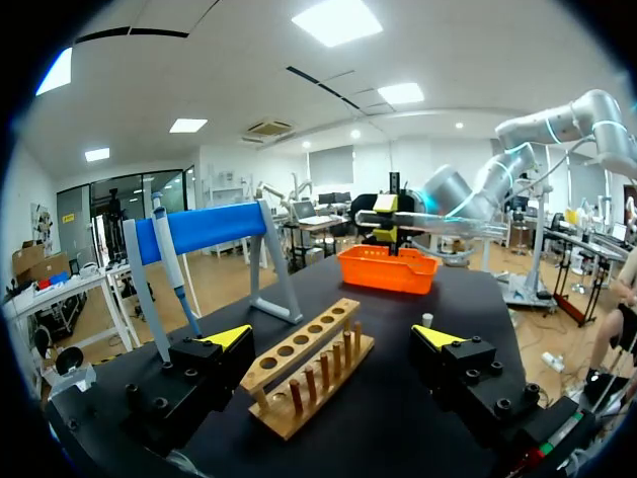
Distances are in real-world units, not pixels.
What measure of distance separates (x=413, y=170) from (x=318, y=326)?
5303 mm

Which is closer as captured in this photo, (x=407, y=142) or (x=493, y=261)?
(x=493, y=261)

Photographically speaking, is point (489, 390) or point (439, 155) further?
point (439, 155)

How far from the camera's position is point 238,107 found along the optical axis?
9.127 ft

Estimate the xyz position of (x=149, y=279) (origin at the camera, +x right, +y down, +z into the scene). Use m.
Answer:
(-3.121, 0.671, 2.998)

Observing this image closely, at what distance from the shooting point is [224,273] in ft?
10.439

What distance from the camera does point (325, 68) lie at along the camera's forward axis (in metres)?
1.969

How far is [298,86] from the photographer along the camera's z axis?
239.7cm

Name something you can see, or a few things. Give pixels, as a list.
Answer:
- rack (305, 367)

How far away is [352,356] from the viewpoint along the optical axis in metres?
0.309

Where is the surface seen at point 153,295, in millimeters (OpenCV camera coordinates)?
(-2394, 758, 2347)

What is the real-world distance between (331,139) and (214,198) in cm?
311.3

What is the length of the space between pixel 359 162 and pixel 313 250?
365.1 cm

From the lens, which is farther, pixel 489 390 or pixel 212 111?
pixel 212 111

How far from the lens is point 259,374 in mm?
200

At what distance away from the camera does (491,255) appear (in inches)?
115.67

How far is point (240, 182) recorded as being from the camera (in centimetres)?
489.0

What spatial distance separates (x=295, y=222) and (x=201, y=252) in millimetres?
3502
